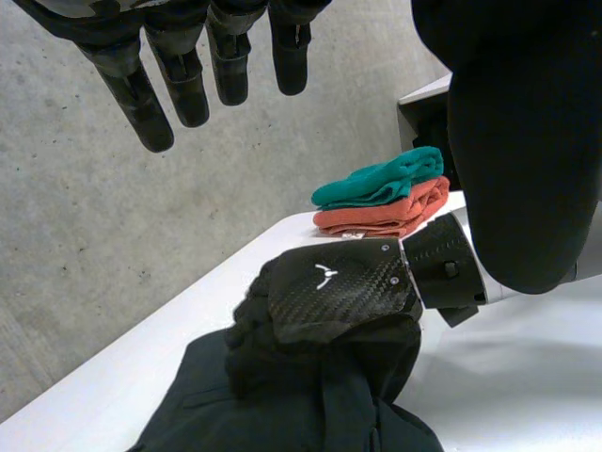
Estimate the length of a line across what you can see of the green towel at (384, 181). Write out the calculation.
Actual size ≈ 24.4 cm
Edge pixels: (320, 206), (442, 160)
Apparent size = √((442 - 320)² + (206 - 160)²) = 130 px
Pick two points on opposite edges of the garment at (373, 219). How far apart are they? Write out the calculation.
Actual size ≈ 23.2 cm
Edge pixels: (329, 233), (446, 199)
Apparent size = √((446 - 329)² + (233 - 199)²) = 122 px
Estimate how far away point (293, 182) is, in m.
1.077
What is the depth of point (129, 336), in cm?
64.2
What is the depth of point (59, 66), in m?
0.611
